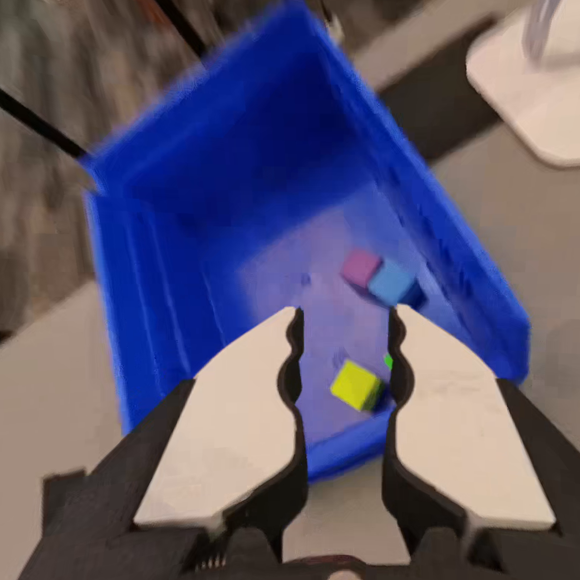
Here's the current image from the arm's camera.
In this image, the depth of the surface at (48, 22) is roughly 3267 millimeters.
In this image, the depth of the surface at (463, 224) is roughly 161 millimeters.
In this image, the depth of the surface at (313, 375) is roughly 281 millimeters.
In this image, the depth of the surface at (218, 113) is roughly 332 millimeters.
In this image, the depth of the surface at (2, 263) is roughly 2272 millimeters.
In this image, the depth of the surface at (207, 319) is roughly 338 millimeters.
